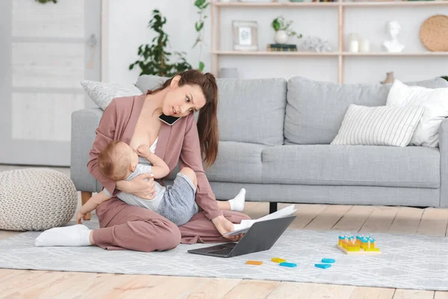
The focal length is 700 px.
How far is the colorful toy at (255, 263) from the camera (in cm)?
262.9
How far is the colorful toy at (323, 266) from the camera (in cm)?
259.4
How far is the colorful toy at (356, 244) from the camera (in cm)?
290.0
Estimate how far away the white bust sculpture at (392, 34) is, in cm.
589.1
